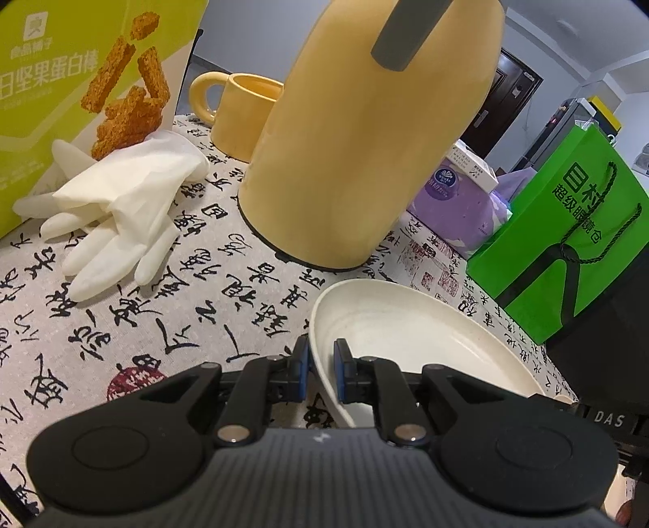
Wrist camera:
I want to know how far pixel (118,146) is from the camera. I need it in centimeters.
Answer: About 19.9 centimeters.
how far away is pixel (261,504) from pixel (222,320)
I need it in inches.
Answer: About 6.1 inches.
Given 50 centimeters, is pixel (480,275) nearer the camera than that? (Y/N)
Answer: Y.
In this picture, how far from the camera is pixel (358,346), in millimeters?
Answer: About 195 millimeters.
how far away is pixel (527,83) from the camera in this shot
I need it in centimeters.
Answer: About 308.7 centimeters.
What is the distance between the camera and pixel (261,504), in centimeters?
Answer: About 3.9 centimeters.
